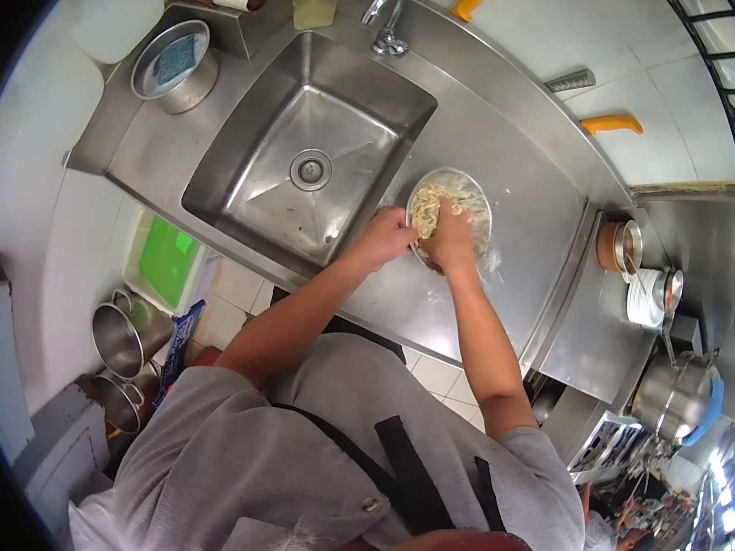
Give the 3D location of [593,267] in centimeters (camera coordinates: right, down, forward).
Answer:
(62.0, -2.0, 60.1)

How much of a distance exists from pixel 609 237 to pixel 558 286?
223mm

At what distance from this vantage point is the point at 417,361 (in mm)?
1458

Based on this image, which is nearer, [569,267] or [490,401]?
[490,401]

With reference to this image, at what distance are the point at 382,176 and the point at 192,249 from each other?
63.4 cm

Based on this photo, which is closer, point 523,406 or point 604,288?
point 523,406

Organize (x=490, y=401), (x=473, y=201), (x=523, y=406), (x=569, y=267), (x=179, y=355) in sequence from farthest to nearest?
(x=179, y=355) > (x=569, y=267) > (x=473, y=201) > (x=490, y=401) > (x=523, y=406)

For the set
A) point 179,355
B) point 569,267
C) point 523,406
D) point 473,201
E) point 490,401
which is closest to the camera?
point 523,406

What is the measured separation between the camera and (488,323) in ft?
1.258

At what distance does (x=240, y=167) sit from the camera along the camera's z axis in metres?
0.675

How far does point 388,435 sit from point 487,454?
113 mm

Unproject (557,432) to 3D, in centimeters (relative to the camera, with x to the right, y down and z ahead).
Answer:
(89.2, 78.2, 98.7)

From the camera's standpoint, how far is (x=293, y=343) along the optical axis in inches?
13.64

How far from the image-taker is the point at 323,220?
2.531 ft

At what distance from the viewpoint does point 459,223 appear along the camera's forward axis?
0.442 metres

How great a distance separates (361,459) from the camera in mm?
201

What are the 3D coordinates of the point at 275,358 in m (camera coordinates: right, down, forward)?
(-0.120, 0.106, 0.342)

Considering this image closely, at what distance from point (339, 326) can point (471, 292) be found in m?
0.254

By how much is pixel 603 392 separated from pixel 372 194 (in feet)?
3.934

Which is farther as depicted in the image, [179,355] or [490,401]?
[179,355]

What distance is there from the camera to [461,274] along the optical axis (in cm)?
40.2

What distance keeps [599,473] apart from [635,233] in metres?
1.524

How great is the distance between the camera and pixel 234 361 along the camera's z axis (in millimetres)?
329
